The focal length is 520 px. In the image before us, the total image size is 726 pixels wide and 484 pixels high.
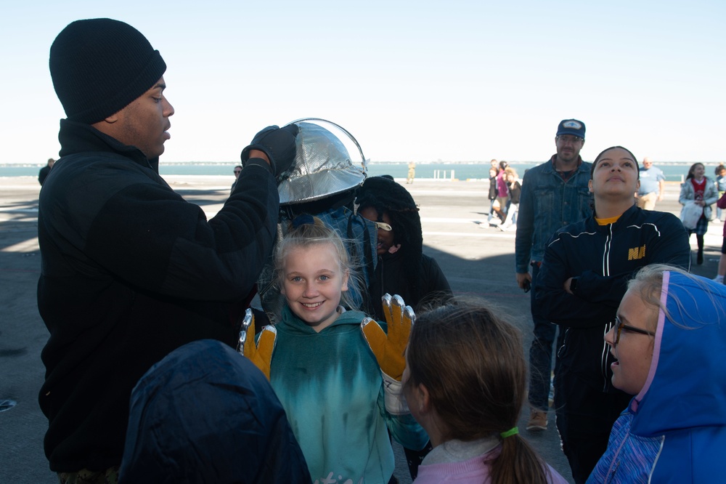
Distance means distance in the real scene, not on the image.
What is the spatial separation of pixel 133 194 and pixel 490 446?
1.04 meters

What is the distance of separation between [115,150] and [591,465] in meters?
2.34

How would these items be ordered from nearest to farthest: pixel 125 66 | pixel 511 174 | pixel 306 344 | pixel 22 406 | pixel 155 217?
pixel 155 217, pixel 125 66, pixel 306 344, pixel 22 406, pixel 511 174

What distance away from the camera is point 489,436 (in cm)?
131

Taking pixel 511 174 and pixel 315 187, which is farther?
pixel 511 174

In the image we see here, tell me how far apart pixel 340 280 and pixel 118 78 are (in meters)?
0.98

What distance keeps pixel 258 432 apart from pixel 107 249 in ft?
2.14

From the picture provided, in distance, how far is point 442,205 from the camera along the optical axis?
19.8 m

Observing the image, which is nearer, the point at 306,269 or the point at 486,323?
the point at 486,323

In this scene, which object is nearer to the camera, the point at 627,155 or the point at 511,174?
the point at 627,155

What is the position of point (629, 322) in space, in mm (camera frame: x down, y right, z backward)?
(242, 806, -1580)

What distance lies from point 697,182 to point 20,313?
10508mm

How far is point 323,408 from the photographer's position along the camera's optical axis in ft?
5.58

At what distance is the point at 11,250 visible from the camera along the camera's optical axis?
10.4m

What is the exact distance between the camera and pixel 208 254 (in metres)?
1.18

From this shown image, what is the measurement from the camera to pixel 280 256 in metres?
1.93

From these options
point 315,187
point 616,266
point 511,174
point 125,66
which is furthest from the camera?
point 511,174

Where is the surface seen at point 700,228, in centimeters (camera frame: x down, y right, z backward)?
(-22, 557, -864)

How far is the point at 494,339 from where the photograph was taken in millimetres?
1334

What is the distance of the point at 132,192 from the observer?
1.19 meters

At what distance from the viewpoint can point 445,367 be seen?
4.32 ft

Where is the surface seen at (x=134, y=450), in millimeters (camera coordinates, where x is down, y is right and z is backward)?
(282, -308, -706)

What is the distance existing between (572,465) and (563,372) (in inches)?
17.0
